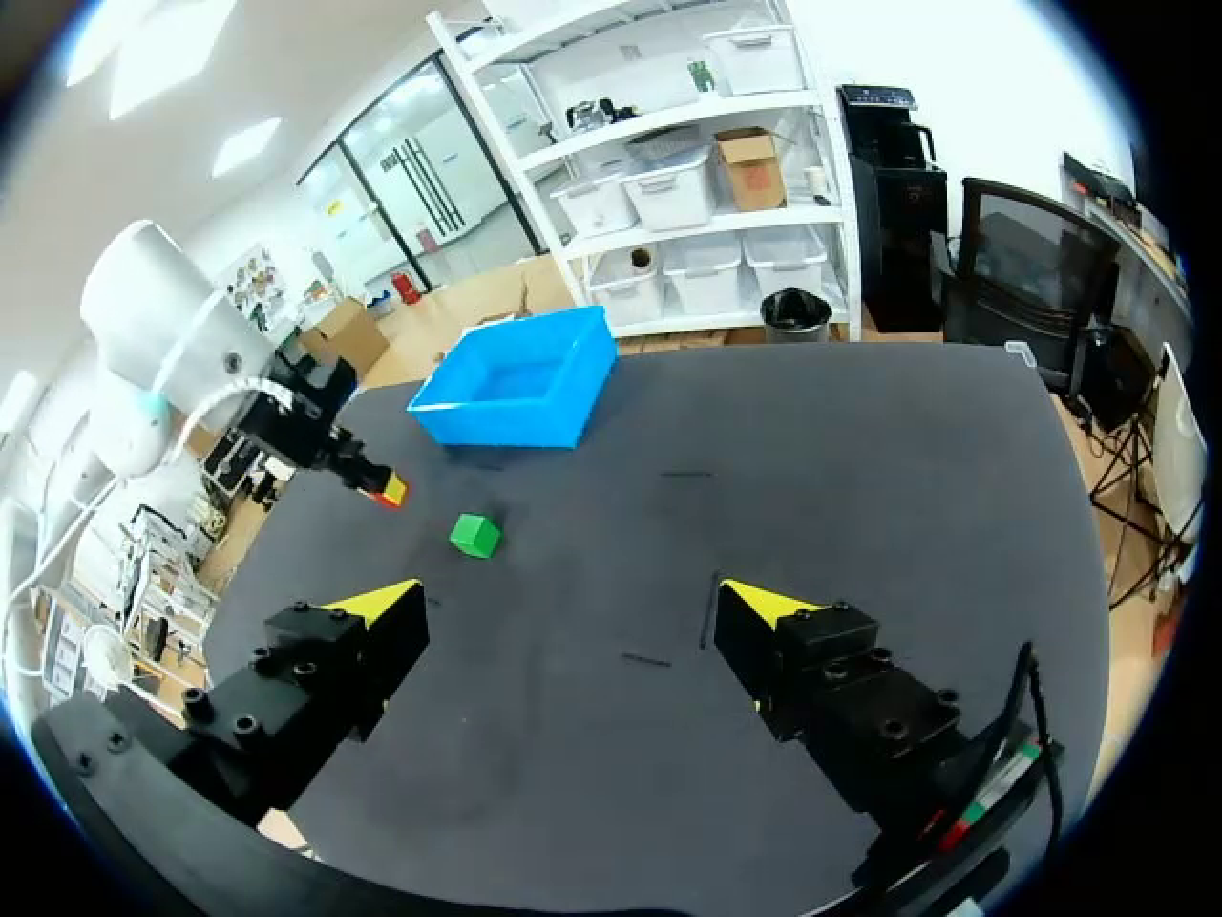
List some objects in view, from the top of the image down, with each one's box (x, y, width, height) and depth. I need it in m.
- cardboard box: [716, 128, 71, 84]; 0.919 m
- clear plastic storage box: [621, 145, 95, 86]; 1.086 m
- clear plastic storage box: [550, 162, 88, 75]; 1.298 m
- clear plastic storage box: [745, 225, 82, 75]; 1.197 m
- clear plastic storage box: [664, 233, 79, 82]; 1.346 m
- clear plastic storage box: [590, 246, 74, 81]; 1.535 m
- black trash can: [760, 288, 72, 56]; 1.261 m
- cardboard box: [298, 298, 92, 82]; 2.933 m
- blue plastic bin: [407, 308, 210, 141]; 0.529 m
- green cube: [451, 514, 51, 46]; 0.348 m

